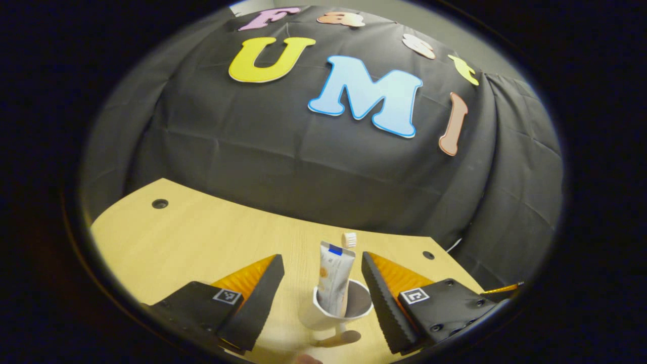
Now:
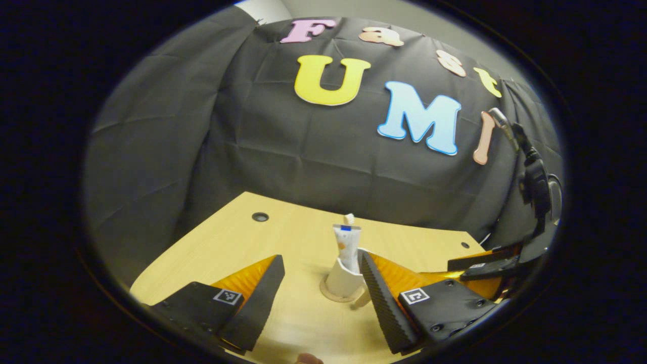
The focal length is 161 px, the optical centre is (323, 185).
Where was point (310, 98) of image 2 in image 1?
[240, 77]
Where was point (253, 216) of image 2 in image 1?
[154, 203]
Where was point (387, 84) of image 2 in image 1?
[330, 58]
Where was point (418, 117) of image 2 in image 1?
[363, 91]
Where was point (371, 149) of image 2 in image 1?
[298, 127]
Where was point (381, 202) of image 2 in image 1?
[310, 196]
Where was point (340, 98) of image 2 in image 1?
[271, 75]
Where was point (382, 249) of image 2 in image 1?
[290, 261]
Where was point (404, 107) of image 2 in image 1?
[345, 81]
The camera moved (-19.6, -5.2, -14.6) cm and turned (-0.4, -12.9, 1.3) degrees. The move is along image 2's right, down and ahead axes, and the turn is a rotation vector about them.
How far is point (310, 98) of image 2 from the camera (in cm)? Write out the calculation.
Match in image 1: (240, 77)
Lens distortion: too large to triangulate
Depth ≈ 70.8 cm
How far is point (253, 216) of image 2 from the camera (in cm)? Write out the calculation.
Match in image 1: (154, 203)
Lens distortion: too large to triangulate
Depth ≈ 53.2 cm
